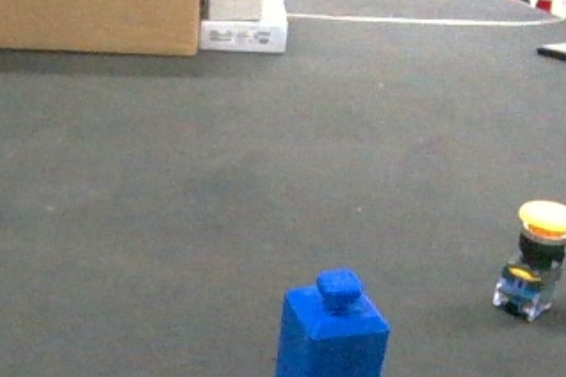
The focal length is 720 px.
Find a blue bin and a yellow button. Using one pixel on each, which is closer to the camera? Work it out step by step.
Blue bin: at (333, 329), depth ≈ 37.8 cm
Yellow button: at (550, 219), depth ≈ 47.7 cm
Compare the depths: 37.8 < 47.7
Closer to the camera: blue bin
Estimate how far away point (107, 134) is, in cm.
82.9
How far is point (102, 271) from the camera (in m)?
0.56
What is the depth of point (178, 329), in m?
0.50
